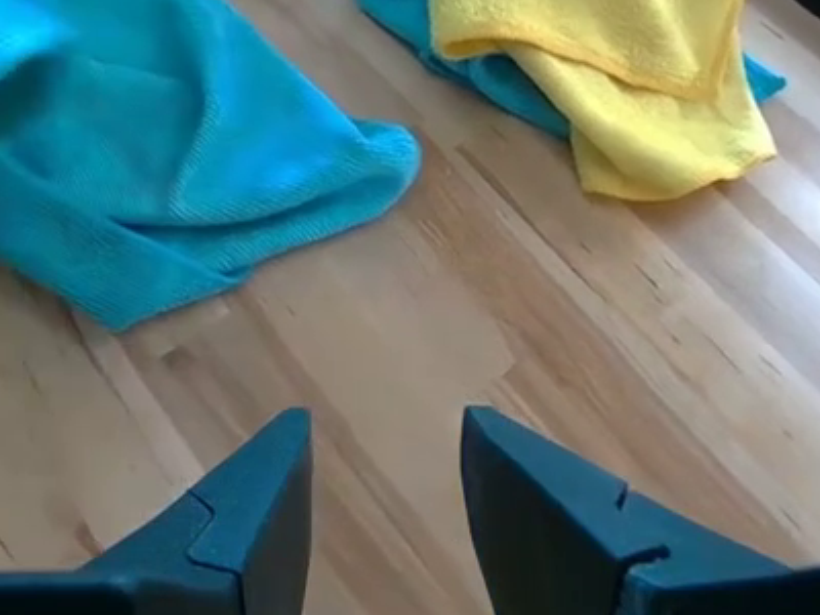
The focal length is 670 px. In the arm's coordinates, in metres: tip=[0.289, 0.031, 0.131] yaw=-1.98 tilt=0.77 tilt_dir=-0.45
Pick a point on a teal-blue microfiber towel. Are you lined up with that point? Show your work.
Teal-blue microfiber towel: pixel (193, 167)
Spot straight below the gripper: (347, 527)
Gap right in the image ≈ -0.062 m
Gap up in the image ≈ 0.138 m
Image right, in the arm's axes = (cos(yaw), sin(yaw)) = (cos(-1.98), sin(-1.98)) = (-0.398, -0.917)
Image up, in the arm's axes = (-sin(yaw), cos(yaw)) = (0.917, -0.398)
Move = gap right * image right + gap up * image up = -0.062 * (-0.398, -0.917) + 0.138 * (0.917, -0.398) = (0.151, 0.002) m
New position = tip + move = (0.289, 0.031) + (0.151, 0.002) = (0.440, 0.033) m
Distance to move = sqrt(0.151^2 + 0.002^2) = 0.151 m
Lined up (within 0.02 m)? 0.151 >= 0.02, so no
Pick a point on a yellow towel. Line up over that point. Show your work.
Yellow towel: pixel (613, 21)
Spot straight below the gripper: (347, 527)
Gap right in the image ≈ 0.119 m
Gap up in the image ≈ 0.213 m
Image right, in the arm's axes = (cos(yaw), sin(yaw)) = (cos(-1.98), sin(-1.98)) = (-0.398, -0.917)
Image up, in the arm's axes = (-sin(yaw), cos(yaw)) = (0.917, -0.398)
Move = gap right * image right + gap up * image up = 0.119 * (-0.398, -0.917) + 0.213 * (0.917, -0.398) = (0.148, -0.194) m
New position = tip + move = (0.289, 0.031) + (0.148, -0.194) = (0.437, -0.163) m
Distance to move = sqrt(0.148^2 + (-0.194)^2) = 0.244 m
Lined up already (within 0.02 m)? 0.244 >= 0.02, so no
